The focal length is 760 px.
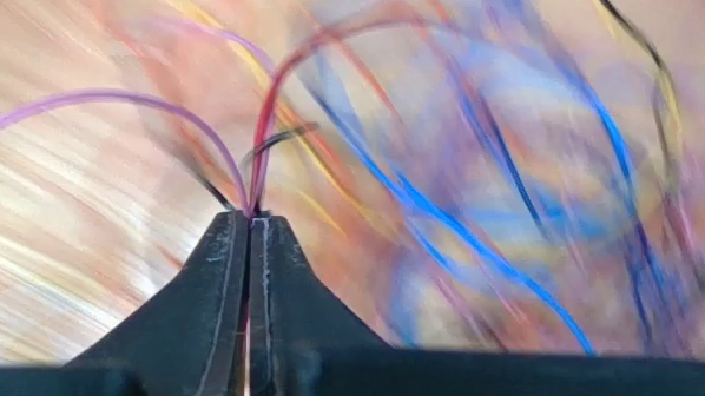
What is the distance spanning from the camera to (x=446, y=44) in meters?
0.286

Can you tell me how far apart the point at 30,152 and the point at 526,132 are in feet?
0.633

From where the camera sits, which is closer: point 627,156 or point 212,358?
point 212,358

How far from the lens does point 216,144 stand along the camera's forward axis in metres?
0.290

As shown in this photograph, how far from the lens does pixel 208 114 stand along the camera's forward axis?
0.291m

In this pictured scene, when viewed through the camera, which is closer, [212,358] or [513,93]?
[212,358]

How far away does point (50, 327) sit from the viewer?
29.0 centimetres

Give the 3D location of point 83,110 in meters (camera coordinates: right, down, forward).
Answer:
(-0.109, -0.035, 0.295)

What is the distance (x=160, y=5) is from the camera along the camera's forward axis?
0.969 feet

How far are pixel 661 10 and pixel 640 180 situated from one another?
6.2cm

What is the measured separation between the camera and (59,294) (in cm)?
29.0

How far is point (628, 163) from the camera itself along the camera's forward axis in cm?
27.8

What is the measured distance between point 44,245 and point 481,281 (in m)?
0.168

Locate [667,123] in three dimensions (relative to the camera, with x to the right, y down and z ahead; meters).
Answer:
(0.108, -0.027, 0.279)

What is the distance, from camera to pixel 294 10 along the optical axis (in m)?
0.291

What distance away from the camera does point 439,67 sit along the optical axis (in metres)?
0.286

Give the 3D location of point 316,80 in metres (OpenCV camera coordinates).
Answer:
(-0.014, -0.045, 0.289)

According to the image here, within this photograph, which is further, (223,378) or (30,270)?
(30,270)

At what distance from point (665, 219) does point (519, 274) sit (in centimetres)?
5.2

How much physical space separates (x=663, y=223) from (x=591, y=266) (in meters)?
0.028
